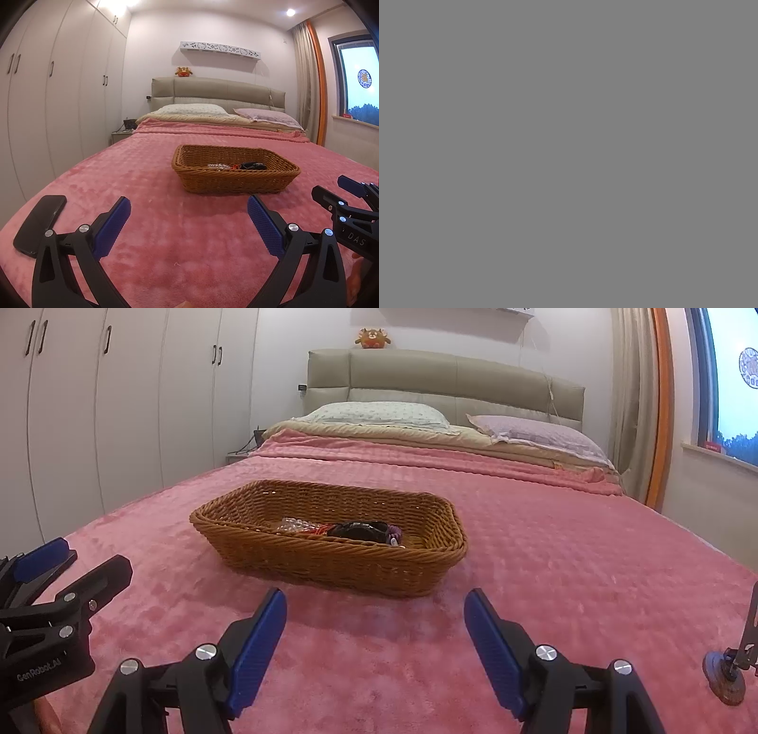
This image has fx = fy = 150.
Relative to the camera, the bed at <165, 213> sits at a depth of 223 millimeters.
Relative to the camera, the point at <286, 229> sits at a depth of 60 millimeters.
Relative to the camera, the point at <282, 118> sits at a depth of 1268 millimeters.
